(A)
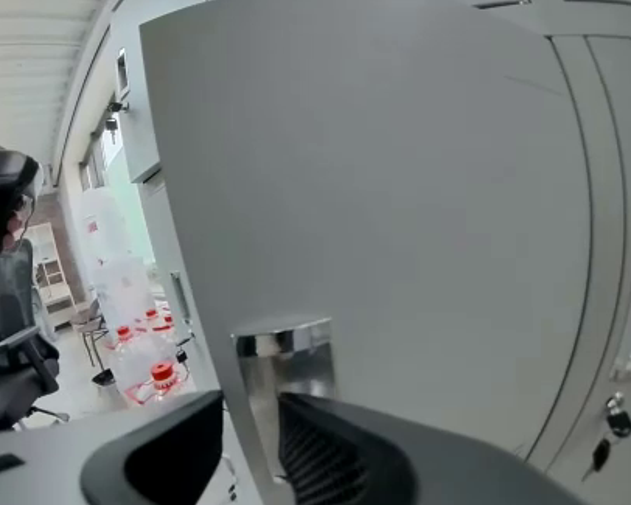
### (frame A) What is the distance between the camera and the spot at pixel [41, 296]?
The camera is 2.00 m from the spot at pixel [41, 296].

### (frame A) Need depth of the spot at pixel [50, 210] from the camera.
The spot at pixel [50, 210] sits about 2.33 m away.

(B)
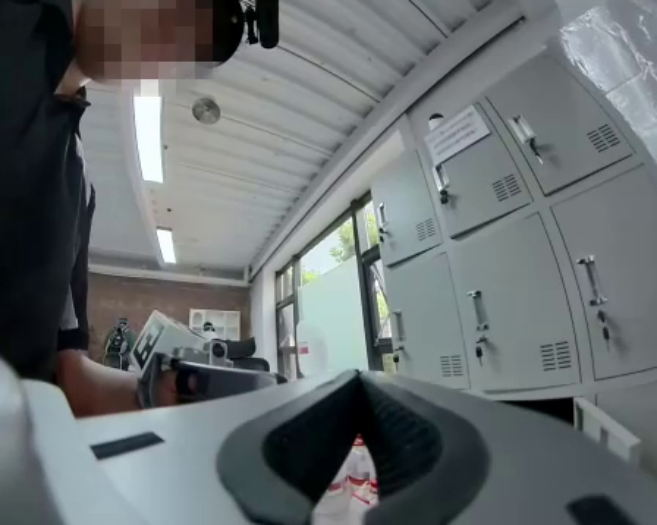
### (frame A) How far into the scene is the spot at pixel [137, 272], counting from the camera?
Looks like 1.18 m.

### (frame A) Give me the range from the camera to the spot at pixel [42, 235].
Roughly 2.18 m.

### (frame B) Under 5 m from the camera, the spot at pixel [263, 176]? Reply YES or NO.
YES

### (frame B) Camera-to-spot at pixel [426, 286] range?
Roughly 0.67 m.

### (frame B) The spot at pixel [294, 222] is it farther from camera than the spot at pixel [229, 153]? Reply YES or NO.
YES

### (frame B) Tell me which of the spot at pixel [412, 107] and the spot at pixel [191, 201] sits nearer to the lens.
The spot at pixel [412, 107] is the nearer one.

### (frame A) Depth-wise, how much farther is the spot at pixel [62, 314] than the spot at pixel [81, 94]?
Around 0.80 m deeper.

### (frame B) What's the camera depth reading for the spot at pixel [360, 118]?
Around 1.72 m.

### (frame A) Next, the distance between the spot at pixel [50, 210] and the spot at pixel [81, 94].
2.42 m or so.

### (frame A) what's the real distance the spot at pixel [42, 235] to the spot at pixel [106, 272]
approx 3.26 m

